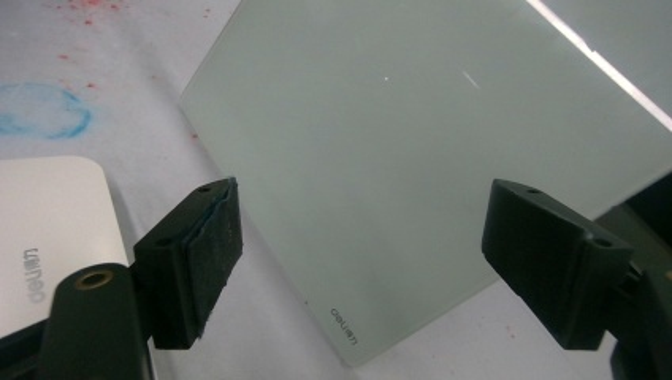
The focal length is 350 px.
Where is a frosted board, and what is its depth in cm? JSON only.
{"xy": [374, 103], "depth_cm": 17.4}
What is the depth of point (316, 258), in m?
0.198
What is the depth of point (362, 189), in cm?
18.0
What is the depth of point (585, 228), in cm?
6.9
